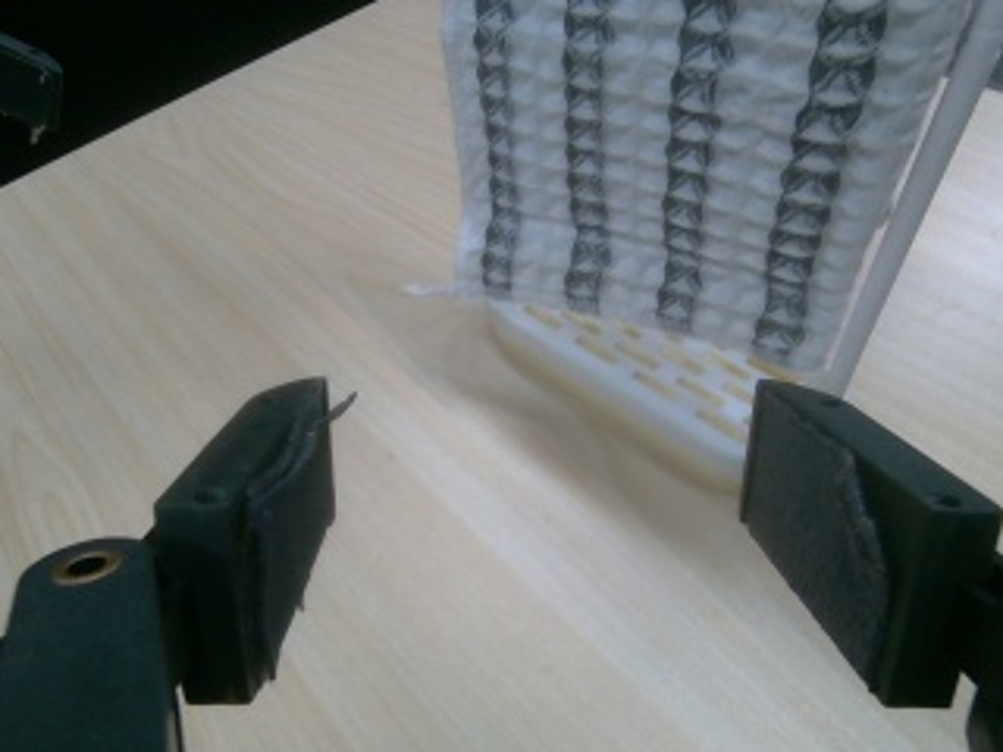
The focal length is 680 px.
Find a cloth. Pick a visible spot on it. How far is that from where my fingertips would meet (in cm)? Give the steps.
Where the fingertips would meet: at (528, 428), depth ≈ 11.2 cm
Cloth: at (687, 155), depth ≈ 19.3 cm
Ahead = object depth - fingertip depth = 19.3 - 11.2 = 8.1 cm
Right of the fingertips ≈ 5.2 cm
Down from the fingertips ≈ -7.2 cm
Straight-line distance = sqrt(ahead^2 + right^2 + down^2) = sqrt(8.1^2 + 5.2^2 + (-7.2)^2) = 12.0 cm
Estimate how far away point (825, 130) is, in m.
0.164
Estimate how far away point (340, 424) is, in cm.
30.7
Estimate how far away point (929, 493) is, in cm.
6.8
